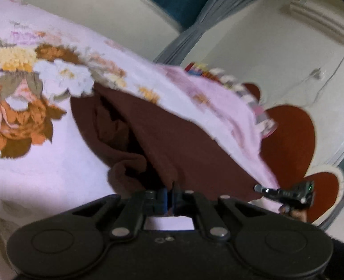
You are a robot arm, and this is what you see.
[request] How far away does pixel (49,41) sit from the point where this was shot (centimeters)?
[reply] Its depth is about 27.6cm.
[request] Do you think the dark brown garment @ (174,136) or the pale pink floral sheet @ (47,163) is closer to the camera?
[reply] The closer one is the pale pink floral sheet.
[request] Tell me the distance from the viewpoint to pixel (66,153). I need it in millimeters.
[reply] Maybe 144mm.
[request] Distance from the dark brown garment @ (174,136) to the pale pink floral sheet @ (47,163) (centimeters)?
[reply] I'd say 24.0cm.
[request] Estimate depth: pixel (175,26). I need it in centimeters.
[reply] Estimated at 153.4cm.
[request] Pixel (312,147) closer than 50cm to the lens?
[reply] No.
